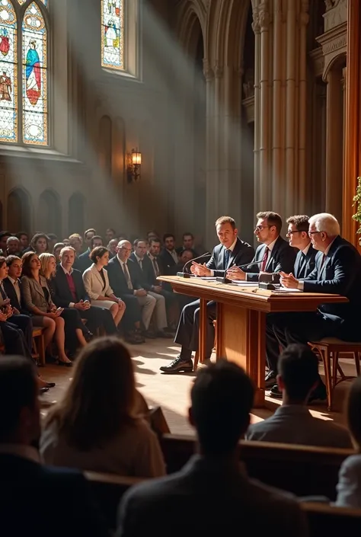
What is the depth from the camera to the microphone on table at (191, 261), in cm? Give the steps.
Edges: (180, 274), (207, 252)
Real size across the view: about 36.7 cm
Apparent size = sqrt((207 - 180)^2 + (274 - 252)^2) = 35 px
Focal length: about 650 px
Depth = focal length * real size / apparent size = 650 * 36.7 / 35 = 681.6 cm
